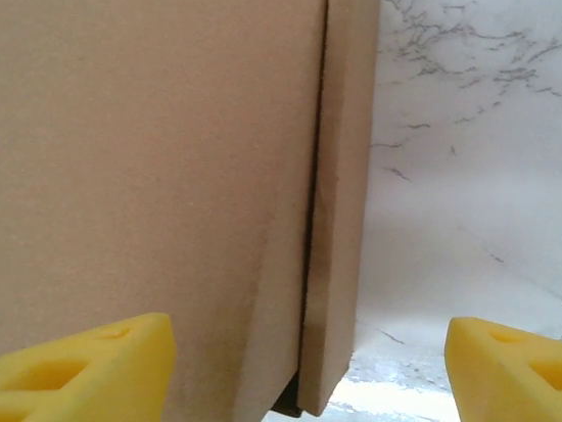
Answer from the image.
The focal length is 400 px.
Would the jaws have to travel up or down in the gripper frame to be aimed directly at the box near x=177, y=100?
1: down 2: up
2
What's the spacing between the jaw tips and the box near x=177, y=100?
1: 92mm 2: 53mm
1
